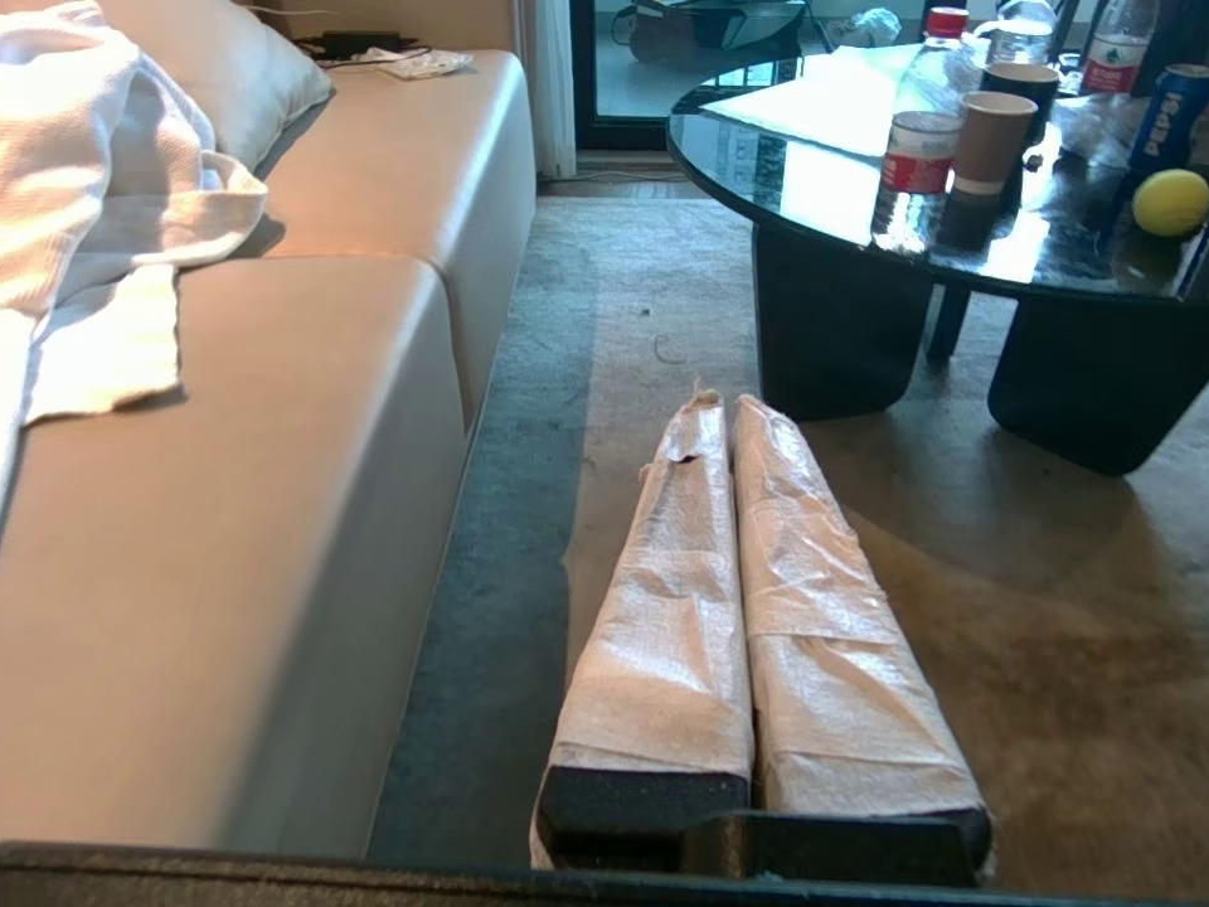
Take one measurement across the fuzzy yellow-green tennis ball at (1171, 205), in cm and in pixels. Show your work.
Actual span ≈ 6.8 cm
Edge pixels: (1171, 169), (1171, 236)
Span in pixels = 236 − 169 = 67 px
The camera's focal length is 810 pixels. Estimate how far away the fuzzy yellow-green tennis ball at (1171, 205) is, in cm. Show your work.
Distance = focal length × actual span / span in pixels = 810 × 6.8 / 67 = 82.2 cm
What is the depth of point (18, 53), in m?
0.72
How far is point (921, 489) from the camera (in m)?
1.21
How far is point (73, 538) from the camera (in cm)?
48.8
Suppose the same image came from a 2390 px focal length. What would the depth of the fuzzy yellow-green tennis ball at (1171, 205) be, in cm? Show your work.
Distance = focal length × actual span / span in pixels = 2390 × 6.8 / 67 = 242.6 cm
